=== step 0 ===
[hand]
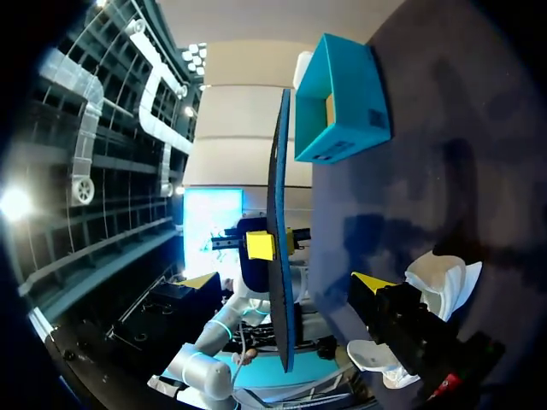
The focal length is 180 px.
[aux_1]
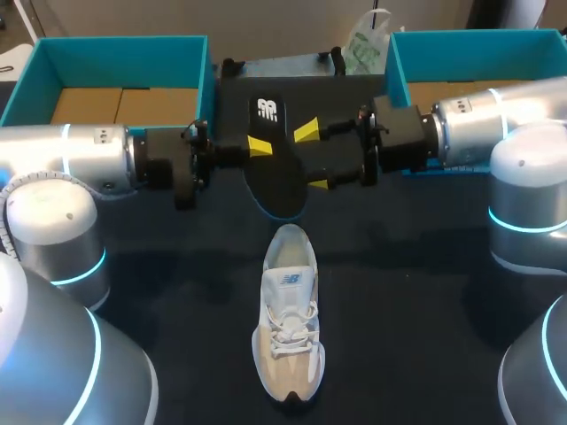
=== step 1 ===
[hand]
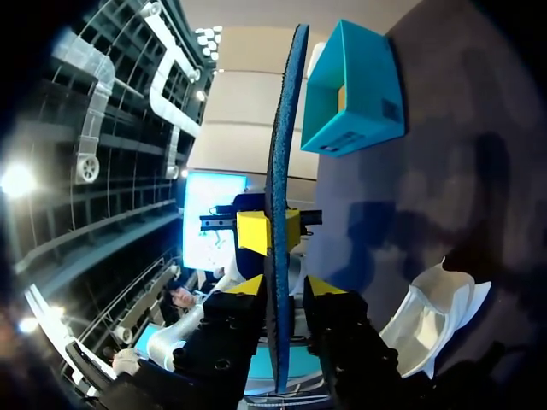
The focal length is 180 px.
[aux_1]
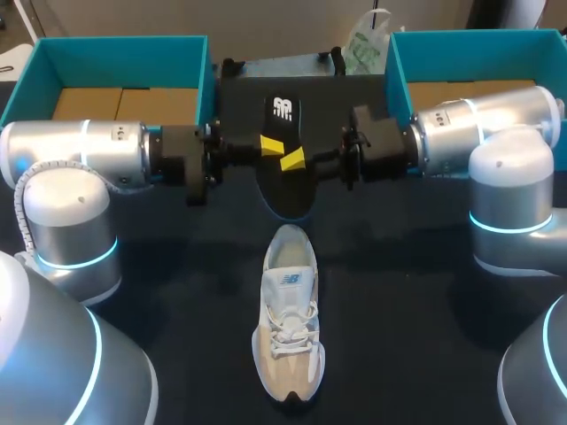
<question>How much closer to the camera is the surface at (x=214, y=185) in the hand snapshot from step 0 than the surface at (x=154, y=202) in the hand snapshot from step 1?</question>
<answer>2.65 m</answer>
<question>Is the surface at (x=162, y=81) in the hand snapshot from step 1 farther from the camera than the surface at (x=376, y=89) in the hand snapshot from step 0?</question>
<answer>yes</answer>
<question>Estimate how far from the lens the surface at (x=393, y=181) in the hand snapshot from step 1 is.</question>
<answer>0.32 m</answer>
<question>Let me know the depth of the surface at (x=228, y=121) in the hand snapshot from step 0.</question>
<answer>1.98 m</answer>
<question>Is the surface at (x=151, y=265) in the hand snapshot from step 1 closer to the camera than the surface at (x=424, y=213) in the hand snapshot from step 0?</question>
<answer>no</answer>
